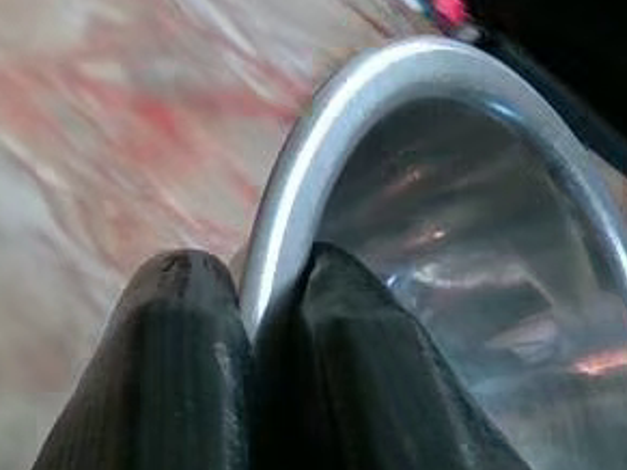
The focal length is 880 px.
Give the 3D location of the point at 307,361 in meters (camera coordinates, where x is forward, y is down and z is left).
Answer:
(0.077, 0.011, 0.001)

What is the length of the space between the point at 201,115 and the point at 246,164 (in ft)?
0.107

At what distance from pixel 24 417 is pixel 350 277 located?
6.17 inches

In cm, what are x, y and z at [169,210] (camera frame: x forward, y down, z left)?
(33.4, -1.0, 5.6)

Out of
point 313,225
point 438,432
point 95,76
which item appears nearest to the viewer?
point 438,432

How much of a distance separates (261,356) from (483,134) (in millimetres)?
81

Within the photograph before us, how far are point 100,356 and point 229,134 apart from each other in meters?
0.349

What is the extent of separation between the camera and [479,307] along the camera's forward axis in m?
0.170

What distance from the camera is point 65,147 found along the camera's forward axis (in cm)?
31.2

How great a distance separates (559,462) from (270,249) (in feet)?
0.351

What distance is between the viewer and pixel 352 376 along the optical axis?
0.231 feet

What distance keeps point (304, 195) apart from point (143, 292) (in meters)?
0.023

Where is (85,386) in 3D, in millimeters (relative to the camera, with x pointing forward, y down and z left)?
(70, 13, 19)

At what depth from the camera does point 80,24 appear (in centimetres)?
38.8

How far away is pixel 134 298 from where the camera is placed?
3.07 inches

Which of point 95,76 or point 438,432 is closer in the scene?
point 438,432

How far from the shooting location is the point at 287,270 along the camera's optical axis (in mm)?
89

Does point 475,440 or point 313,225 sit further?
point 313,225

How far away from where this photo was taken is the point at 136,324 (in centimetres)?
7.1

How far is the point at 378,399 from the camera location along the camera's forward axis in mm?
68

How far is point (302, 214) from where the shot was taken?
0.092 metres

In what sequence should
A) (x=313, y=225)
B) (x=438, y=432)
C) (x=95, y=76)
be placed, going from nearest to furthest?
1. (x=438, y=432)
2. (x=313, y=225)
3. (x=95, y=76)
